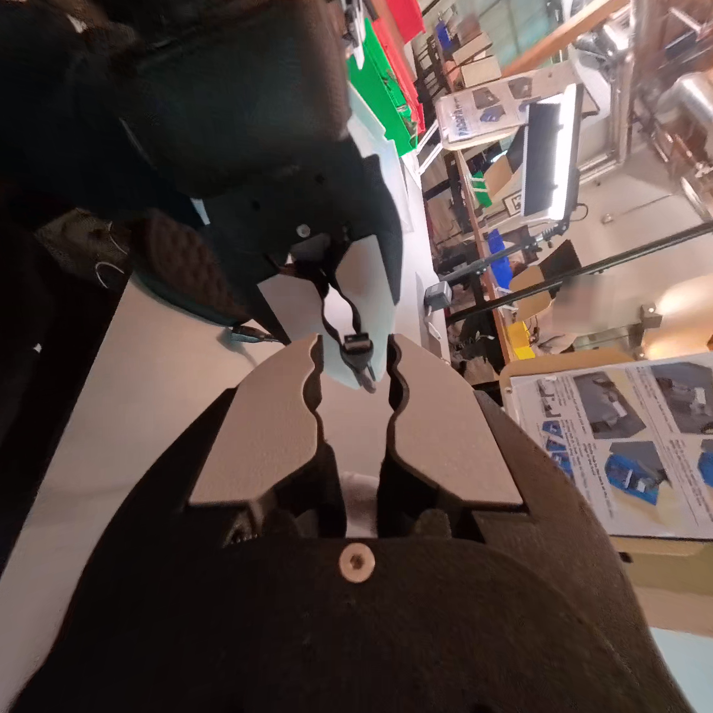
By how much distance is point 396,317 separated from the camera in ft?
2.127

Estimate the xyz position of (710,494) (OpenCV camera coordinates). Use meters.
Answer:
(0.527, 0.206, 0.446)

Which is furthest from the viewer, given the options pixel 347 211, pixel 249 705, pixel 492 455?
pixel 347 211

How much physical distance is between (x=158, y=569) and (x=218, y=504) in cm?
1.3

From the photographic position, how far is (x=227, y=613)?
0.044 m

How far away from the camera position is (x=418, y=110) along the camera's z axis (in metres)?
1.069

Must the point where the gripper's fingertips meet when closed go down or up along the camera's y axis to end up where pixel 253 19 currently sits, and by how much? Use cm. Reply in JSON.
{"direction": "up", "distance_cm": 4.5}

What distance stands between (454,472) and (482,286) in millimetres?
2348

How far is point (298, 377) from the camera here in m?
0.098

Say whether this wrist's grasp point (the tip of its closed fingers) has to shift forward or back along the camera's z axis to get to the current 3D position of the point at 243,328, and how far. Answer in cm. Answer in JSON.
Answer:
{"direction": "forward", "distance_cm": 15.7}

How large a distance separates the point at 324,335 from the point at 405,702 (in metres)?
0.143

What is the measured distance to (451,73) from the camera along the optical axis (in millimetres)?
3076

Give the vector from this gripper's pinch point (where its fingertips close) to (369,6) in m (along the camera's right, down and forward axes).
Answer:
(0.043, -1.147, 0.843)

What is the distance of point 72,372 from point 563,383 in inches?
28.21

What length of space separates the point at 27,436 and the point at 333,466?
268 mm

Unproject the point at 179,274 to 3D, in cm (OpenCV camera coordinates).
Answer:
(-15.3, -7.1, 25.9)

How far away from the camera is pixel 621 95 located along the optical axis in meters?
3.827

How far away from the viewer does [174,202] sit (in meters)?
0.254

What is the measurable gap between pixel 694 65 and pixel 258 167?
21.538 ft

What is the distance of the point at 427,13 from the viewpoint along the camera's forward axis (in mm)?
4484

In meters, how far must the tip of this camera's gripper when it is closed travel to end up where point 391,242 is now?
0.053

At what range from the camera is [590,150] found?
479.6 cm

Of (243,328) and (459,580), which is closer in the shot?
(459,580)

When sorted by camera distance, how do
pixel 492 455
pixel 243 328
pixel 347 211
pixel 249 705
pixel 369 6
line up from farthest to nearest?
pixel 369 6 > pixel 243 328 > pixel 347 211 > pixel 492 455 > pixel 249 705

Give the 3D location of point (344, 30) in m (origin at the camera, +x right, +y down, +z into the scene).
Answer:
(-0.018, -0.473, 0.434)

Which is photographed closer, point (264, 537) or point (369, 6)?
point (264, 537)

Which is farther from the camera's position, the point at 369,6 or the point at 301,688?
the point at 369,6
